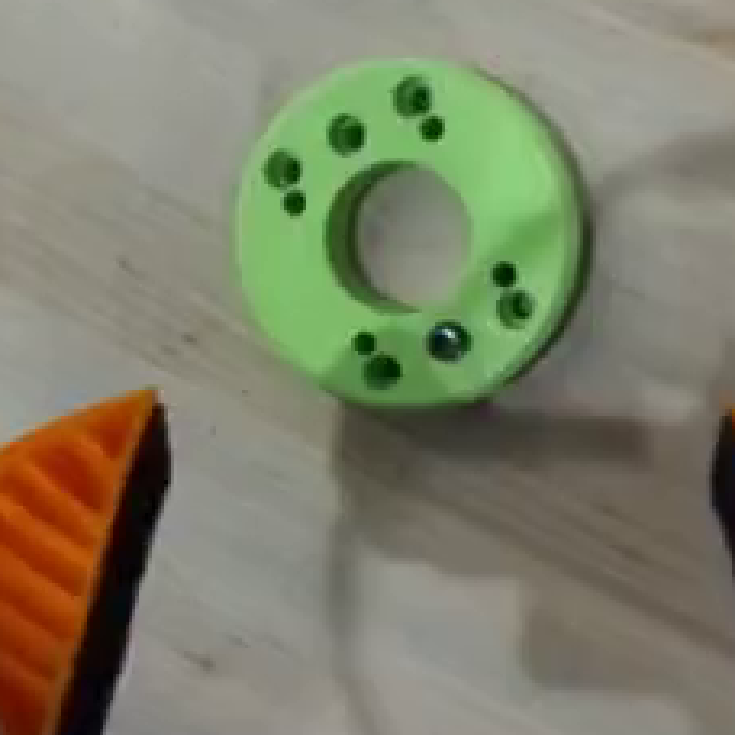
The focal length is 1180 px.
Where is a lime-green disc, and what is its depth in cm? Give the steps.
Pixel: (391, 114)
Opposite edges: (236, 235), (581, 235)
Size in pixels = 581 - 236 = 345 px
Real size: about 8.7 cm
Depth = focal length * real size / size in pixels = 1180 * 8.7 / 345 = 29.8 cm
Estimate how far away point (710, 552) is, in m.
0.303
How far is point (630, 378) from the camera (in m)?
0.302
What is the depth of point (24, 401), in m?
0.344
